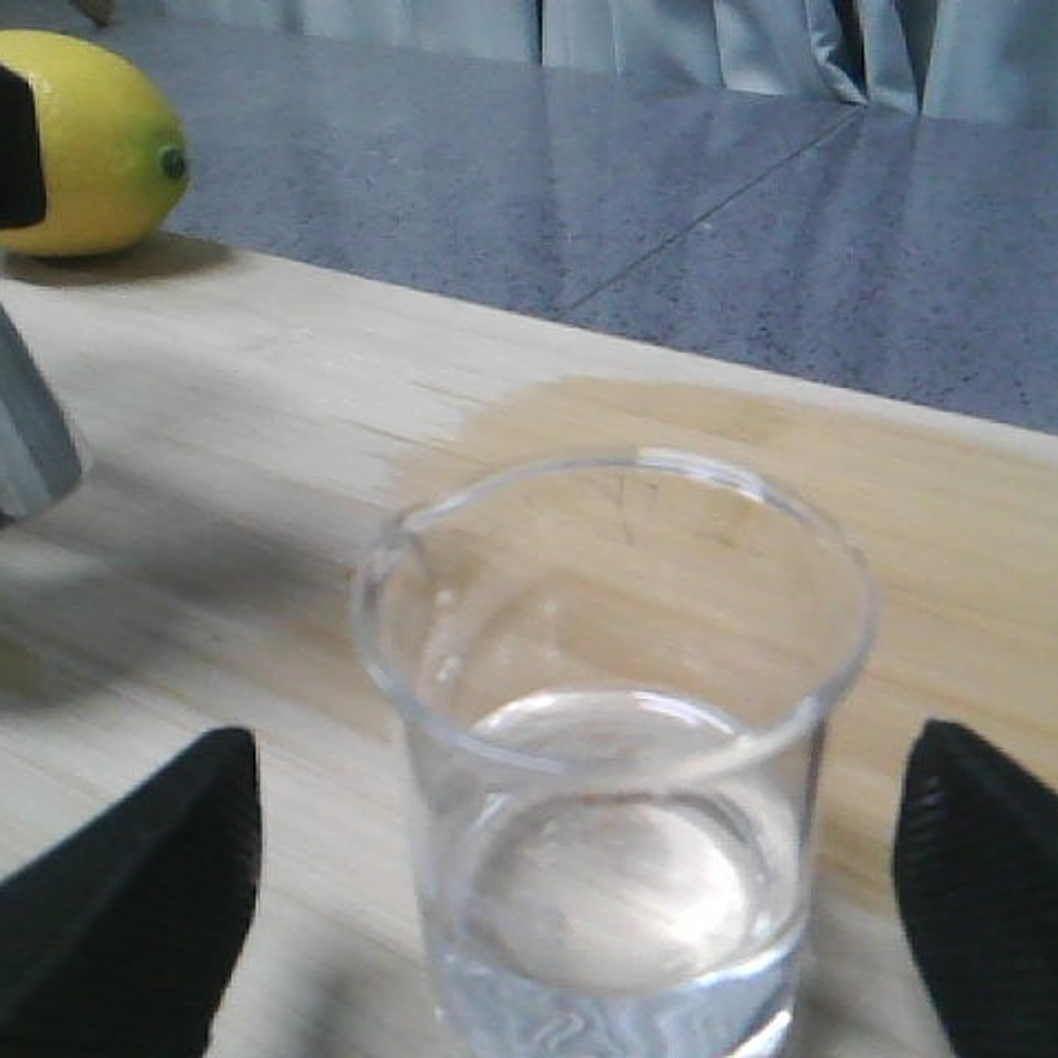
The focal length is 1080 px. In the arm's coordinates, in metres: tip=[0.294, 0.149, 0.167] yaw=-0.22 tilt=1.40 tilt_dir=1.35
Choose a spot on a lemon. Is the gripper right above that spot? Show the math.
Lemon: at (113, 133)
Spot straight below the gripper: (605, 798)
Error right in the picture: about -0.128 m
Error up in the picture: about 0.229 m
Picture right, in the arm's axes = (cos(yaw), sin(yaw)) = (cos(-0.22), sin(-0.22)) = (0.976, -0.218)
Picture up, in the arm's axes = (-sin(yaw), cos(yaw)) = (0.218, 0.976)
Move = error right * picture right + error up * picture up = -0.128 * (0.976, -0.218) + 0.229 * (0.218, 0.976) = (-0.075, 0.251) m
Target = tip + move = (0.294, 0.149) + (-0.075, 0.251) = (0.219, 0.400) m
Distance to move = sqrt((-0.075)^2 + 0.251^2) = 0.262 m
Lined up (within 0.02 m)? 0.262 >= 0.02, so no
